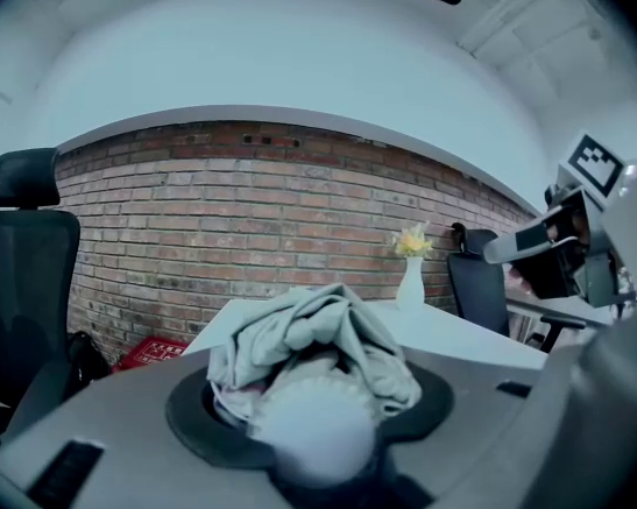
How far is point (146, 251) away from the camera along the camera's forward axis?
0.541 meters

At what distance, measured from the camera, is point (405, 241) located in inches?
22.16

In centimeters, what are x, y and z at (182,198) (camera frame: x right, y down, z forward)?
(-53.1, -22.0, 56.4)

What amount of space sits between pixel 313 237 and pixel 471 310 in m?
0.748

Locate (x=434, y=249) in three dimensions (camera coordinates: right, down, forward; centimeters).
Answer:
(58.4, -2.3, 79.9)

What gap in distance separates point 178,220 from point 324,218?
57.6 cm

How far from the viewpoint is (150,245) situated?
0.545 m

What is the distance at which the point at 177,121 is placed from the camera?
48.1 cm

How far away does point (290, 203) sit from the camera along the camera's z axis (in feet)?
2.128

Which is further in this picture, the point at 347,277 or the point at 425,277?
the point at 425,277

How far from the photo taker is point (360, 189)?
70.3 cm

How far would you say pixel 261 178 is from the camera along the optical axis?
62.2 centimetres

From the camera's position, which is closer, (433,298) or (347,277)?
(347,277)

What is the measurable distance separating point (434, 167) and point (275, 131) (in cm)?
80.7

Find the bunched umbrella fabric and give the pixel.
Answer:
[313,346]

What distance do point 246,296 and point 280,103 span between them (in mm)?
714

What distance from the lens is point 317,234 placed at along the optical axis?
2.214 feet

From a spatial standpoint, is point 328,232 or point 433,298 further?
point 433,298
